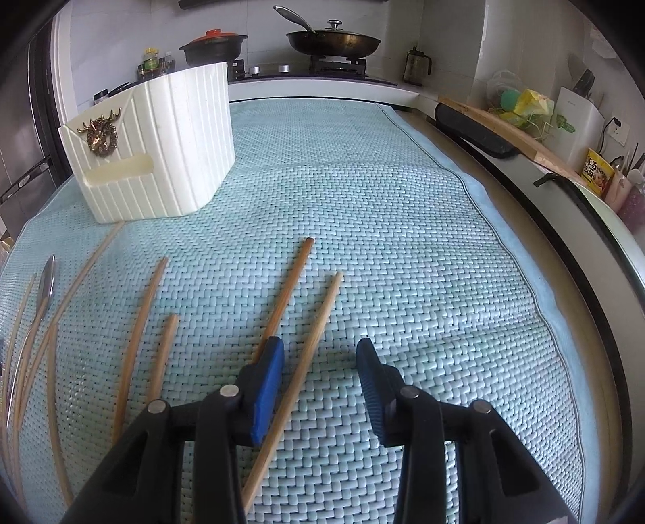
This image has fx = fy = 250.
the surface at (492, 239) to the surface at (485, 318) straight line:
10 centimeters
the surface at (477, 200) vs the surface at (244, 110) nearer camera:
the surface at (477, 200)
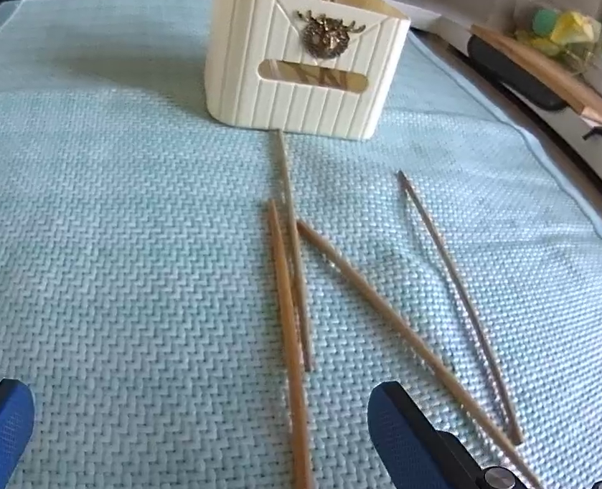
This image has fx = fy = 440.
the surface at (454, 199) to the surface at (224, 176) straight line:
20 centimeters
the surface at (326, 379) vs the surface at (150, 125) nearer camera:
the surface at (326, 379)
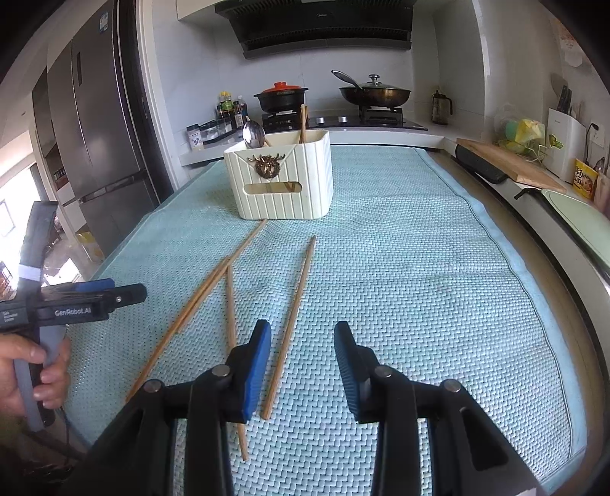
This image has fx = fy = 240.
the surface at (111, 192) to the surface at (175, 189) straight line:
50 centimeters
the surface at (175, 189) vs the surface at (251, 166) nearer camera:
the surface at (251, 166)
